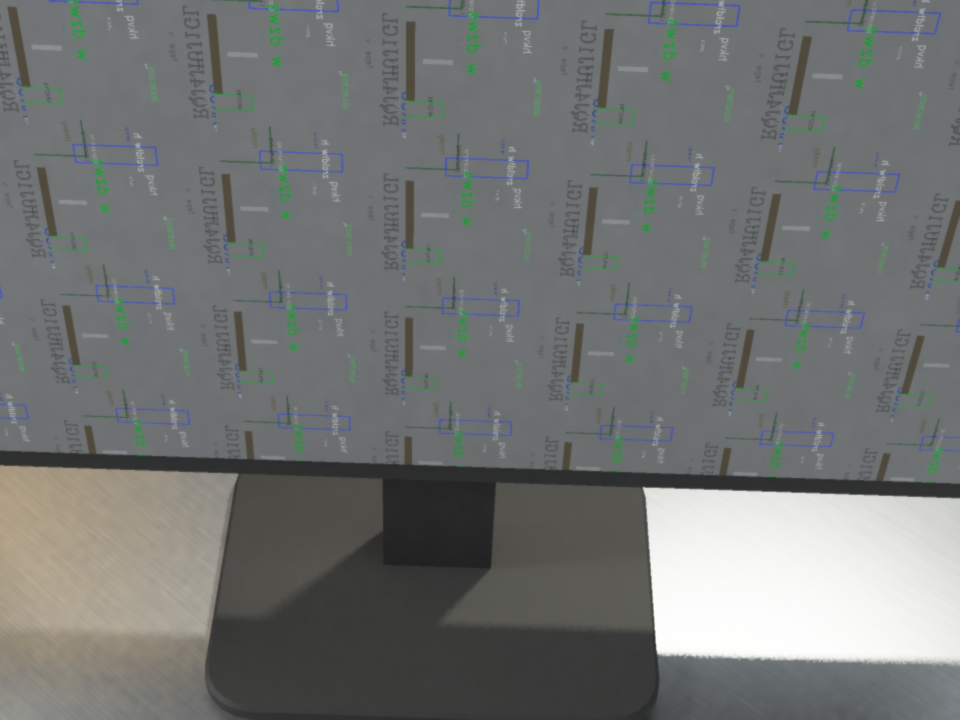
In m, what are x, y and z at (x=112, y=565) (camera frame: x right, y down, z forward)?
(-0.189, 0.106, 0.868)

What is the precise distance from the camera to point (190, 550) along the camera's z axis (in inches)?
34.52

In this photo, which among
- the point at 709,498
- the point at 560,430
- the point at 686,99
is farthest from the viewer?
the point at 709,498

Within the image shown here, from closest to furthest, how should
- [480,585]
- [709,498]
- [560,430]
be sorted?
[560,430] < [480,585] < [709,498]

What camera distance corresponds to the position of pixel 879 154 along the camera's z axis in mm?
667

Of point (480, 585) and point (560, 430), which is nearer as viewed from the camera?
point (560, 430)

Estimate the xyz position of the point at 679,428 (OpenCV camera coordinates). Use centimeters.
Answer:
(9.2, 3.1, 77.5)

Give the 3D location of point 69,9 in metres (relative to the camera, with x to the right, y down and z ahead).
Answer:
(-0.153, -0.131, 0.628)

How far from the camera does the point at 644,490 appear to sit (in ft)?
3.011

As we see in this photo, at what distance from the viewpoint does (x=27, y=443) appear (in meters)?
0.789

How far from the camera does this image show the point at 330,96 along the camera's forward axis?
653 mm

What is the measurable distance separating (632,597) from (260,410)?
21.7 cm

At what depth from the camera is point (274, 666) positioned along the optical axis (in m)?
0.813

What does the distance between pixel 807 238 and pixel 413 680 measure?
287 mm

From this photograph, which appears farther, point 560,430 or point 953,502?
point 953,502

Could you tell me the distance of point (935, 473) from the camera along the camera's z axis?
793 millimetres

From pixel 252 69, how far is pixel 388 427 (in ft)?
0.656

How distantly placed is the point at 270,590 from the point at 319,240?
223 millimetres

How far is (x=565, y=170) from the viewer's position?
675 millimetres

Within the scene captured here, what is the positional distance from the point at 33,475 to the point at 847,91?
49.3 cm

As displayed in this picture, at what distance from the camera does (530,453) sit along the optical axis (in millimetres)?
788

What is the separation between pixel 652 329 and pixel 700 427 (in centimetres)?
6.6
